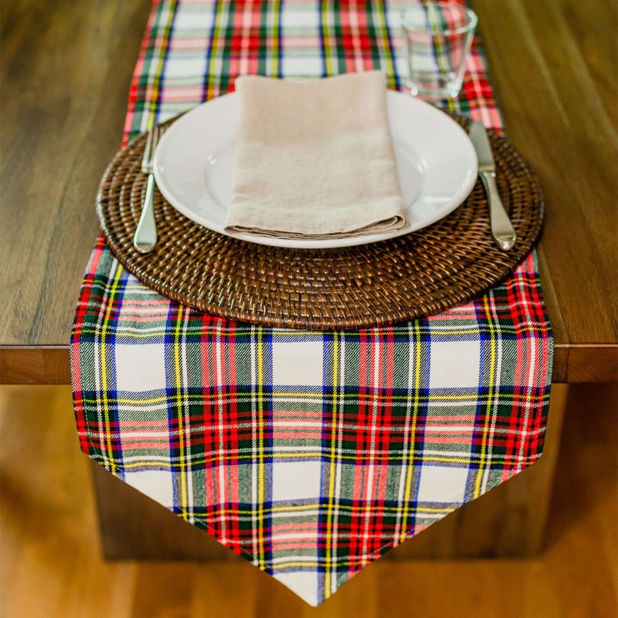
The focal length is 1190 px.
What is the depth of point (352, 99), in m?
1.065
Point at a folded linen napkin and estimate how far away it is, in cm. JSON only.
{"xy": [314, 159], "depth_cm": 100.5}
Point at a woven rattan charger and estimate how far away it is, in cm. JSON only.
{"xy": [323, 273], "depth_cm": 92.8}
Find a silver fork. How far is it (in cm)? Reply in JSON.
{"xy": [148, 207], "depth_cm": 98.4}
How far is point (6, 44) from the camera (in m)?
1.298
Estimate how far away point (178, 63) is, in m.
1.229
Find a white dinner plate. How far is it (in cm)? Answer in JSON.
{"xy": [413, 147], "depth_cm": 103.8}
